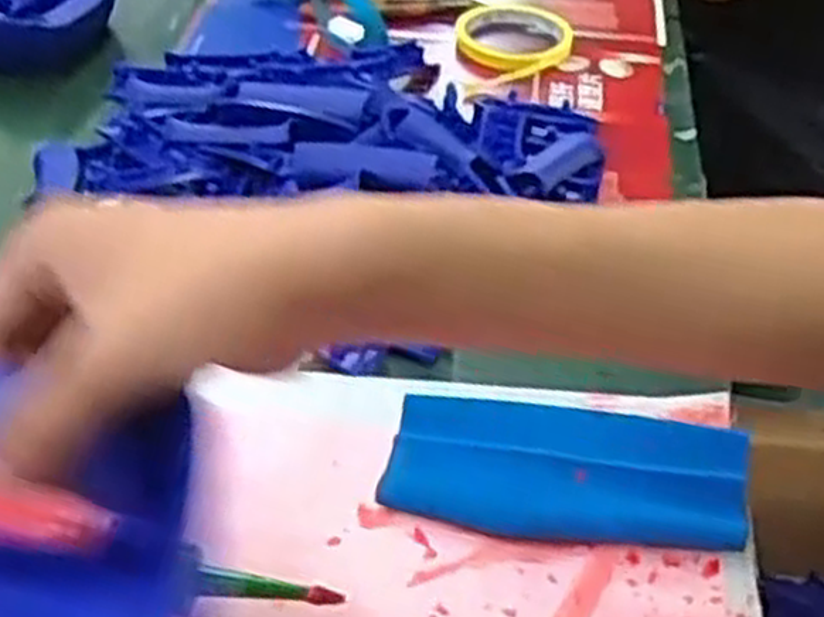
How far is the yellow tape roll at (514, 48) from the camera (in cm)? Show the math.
Edge pixels: (454, 43), (575, 43)
Physical size ≈ 9.7 cm
Apparent size = 575 − 454 = 121 px
Focal length ≈ 1100 px
Distance = focal length × physical size ÷ apparent size = 1100 × 9.7 ÷ 121 = 88.2 cm
